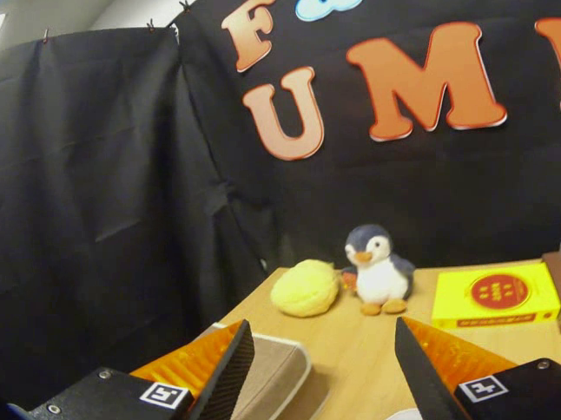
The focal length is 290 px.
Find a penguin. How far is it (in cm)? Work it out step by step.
Position in the image: (378, 267)
Edge pixels: (356, 275), (409, 261)
Apparent size = √((409 − 356)² + (275 − 261)²) = 55 px
Real size ≈ 12.5 cm
Depth = focal length × real size / apparent size = 290 × 12.5 / 55 = 65.9 cm
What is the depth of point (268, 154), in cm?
100.8
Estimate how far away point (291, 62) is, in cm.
79.6
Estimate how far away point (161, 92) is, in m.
0.969
